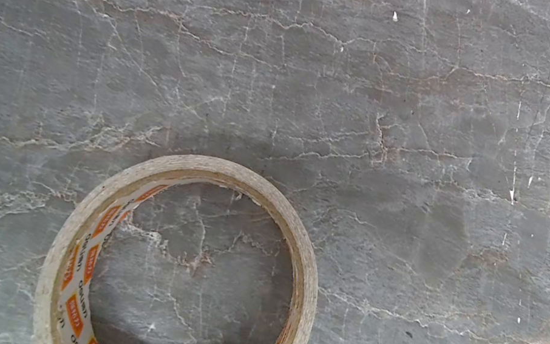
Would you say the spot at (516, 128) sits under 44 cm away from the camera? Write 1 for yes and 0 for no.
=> 1
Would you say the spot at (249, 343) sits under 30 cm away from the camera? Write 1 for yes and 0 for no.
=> 1
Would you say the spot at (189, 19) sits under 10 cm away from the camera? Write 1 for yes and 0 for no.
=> 0
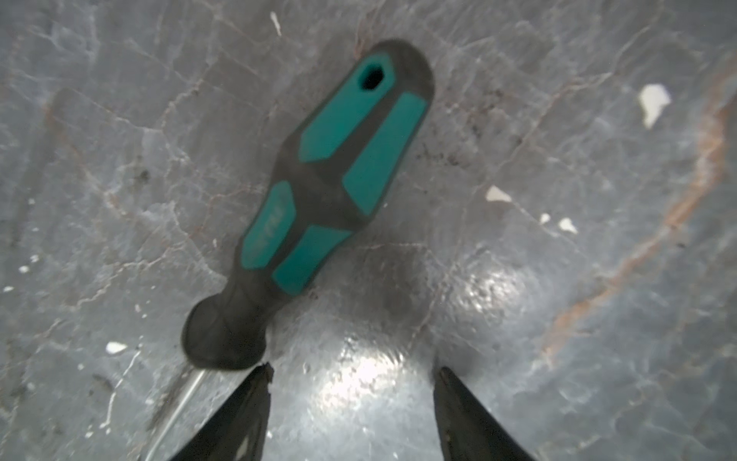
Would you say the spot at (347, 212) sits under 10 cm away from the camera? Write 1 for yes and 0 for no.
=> 1
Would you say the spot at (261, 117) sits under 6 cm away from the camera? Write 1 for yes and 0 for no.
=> 0
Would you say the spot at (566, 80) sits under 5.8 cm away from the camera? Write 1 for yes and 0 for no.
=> 0
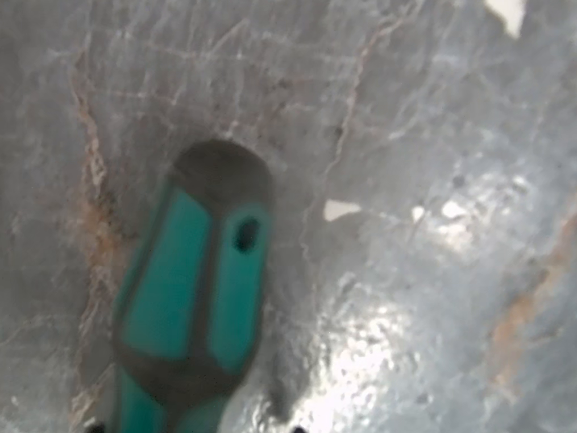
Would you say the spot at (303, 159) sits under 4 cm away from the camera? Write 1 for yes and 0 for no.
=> 0
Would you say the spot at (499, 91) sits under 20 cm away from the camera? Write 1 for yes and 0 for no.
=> 1
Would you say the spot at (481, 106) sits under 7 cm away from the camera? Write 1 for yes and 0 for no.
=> 0
